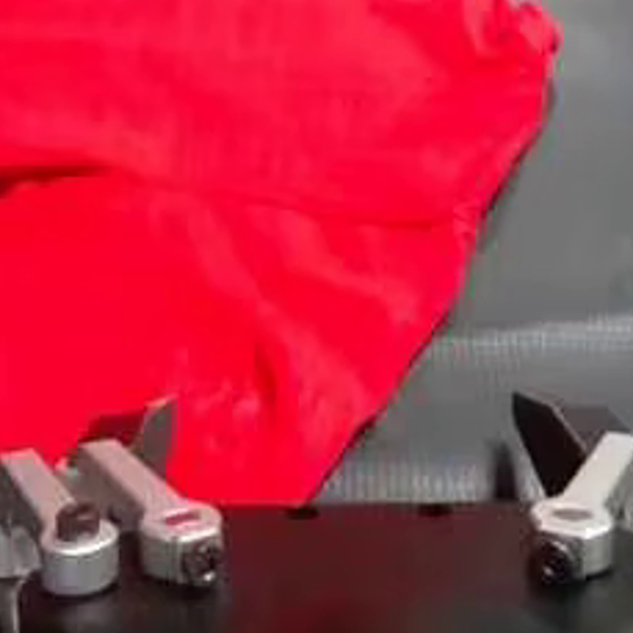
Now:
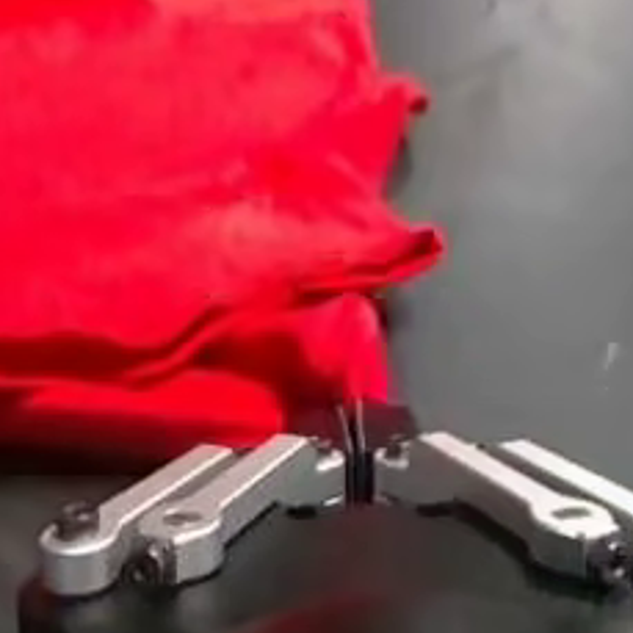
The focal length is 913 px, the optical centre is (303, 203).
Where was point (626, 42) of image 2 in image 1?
out of view
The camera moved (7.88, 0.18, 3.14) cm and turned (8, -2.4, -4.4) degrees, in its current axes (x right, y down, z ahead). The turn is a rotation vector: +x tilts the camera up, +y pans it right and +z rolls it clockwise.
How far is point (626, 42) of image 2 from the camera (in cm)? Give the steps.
Match in image 1: out of view, so can't triangulate
Depth ≈ 45.6 cm
